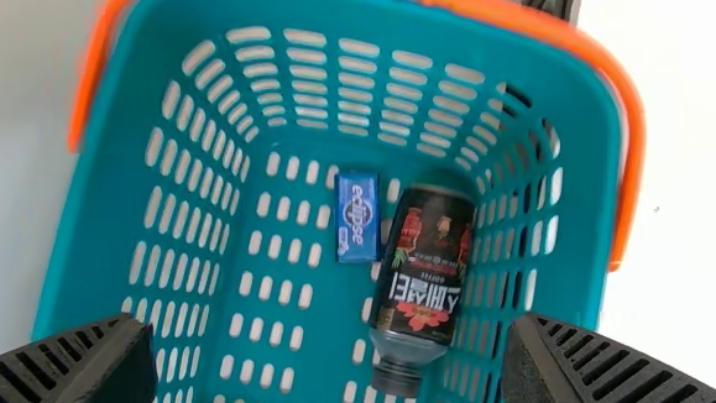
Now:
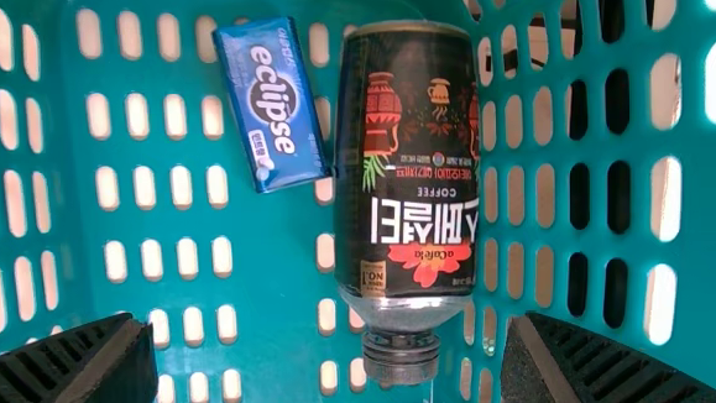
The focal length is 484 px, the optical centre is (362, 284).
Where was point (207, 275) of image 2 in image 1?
[293, 305]
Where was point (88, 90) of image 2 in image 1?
[263, 191]
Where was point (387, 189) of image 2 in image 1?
[404, 269]
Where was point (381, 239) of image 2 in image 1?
[394, 296]
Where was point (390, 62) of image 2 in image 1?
[423, 205]
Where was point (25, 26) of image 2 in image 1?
[246, 156]
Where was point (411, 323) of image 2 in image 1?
[404, 353]
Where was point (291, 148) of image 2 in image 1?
[360, 241]
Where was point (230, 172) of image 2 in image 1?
[324, 248]
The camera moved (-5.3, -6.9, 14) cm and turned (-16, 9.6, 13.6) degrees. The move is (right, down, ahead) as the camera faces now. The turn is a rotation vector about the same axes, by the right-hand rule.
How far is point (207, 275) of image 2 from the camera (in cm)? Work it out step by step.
In image 1: (293, 305)
Lens distortion: small
Without the rotation = (293, 305) rotated by (16, -9.6, -13.6) degrees = (196, 194)
Disparity in y = 194 - 275 = -81 px
Pixels from centre = 194 - 284 = -90 px
Depth = (focal length * move down - pixels from centre * move ahead) / disparity = (484 * (-6.9) - (-90) * 14) / (-81) = (-3339.6 - (-1260)) / (-81) = -2079.6 / (-81) = 25.7 cm
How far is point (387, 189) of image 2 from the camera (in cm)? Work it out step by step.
In image 1: (404, 269)
Lens distortion: small
Without the rotation = (404, 269) rotated by (16, -9.6, -13.6) degrees = (301, 130)
Disparity in x = 301 - 387 = -86 px
Pixels from centre = 301 - 362 = -61 px
Depth = (focal length * move right - pixels from centre * move ahead) / disparity = (484 * (-5.3) - (-61) * 14) / (-86) = (-2565.2 - (-854)) / (-86) = -1711.2 / (-86) = 19.9 cm
